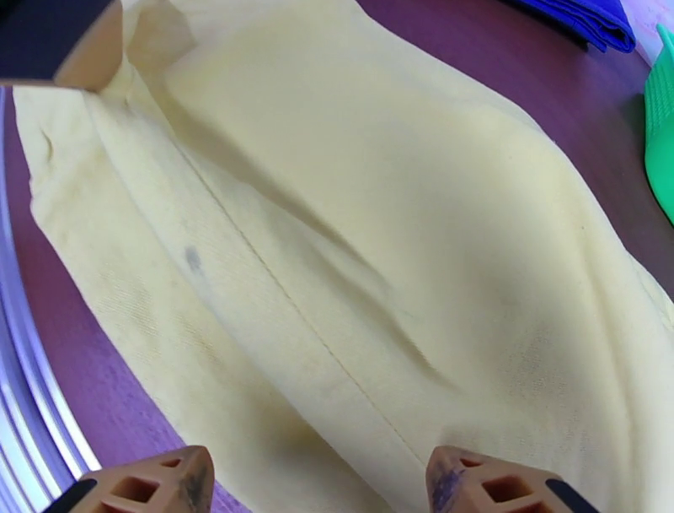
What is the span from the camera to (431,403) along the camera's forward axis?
13.1 centimetres

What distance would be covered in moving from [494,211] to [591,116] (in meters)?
0.150

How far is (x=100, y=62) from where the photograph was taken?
0.272ft

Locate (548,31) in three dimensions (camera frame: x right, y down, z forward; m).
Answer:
(0.196, -0.223, 0.204)

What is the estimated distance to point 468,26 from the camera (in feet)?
0.630

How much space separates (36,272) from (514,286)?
0.811 ft

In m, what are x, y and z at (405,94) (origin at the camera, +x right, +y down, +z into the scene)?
(0.040, -0.099, 0.169)

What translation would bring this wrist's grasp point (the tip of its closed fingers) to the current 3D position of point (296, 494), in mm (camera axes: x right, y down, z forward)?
(-17, 39, 35)

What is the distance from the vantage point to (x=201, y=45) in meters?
0.170

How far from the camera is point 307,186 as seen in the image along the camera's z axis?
15.4 cm

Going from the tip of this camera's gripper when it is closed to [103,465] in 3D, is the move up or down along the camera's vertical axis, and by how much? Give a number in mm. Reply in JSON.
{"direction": "down", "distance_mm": 42}

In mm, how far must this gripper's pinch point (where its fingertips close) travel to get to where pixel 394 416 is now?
44

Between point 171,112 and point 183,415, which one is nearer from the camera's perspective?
point 183,415

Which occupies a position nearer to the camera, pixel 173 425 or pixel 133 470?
pixel 133 470

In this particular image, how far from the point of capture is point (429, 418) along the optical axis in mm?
130

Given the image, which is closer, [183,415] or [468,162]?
[183,415]

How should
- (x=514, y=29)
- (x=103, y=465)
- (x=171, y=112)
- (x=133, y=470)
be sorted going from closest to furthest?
1. (x=133, y=470)
2. (x=103, y=465)
3. (x=171, y=112)
4. (x=514, y=29)

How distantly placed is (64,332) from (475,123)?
0.241 meters

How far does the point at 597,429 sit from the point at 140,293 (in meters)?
0.237

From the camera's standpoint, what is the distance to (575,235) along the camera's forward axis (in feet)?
0.478

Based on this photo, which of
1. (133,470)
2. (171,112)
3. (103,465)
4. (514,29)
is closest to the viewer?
(133,470)

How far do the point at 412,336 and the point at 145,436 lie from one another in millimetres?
126

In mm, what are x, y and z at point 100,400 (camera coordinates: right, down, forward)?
(-109, 57, 133)

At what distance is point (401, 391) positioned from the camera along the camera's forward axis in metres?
0.130

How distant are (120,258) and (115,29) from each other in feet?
0.342

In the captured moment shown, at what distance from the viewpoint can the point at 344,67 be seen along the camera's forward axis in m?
0.172

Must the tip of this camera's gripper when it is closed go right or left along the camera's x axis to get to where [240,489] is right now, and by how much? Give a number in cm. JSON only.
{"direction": "left", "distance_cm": 4.0}
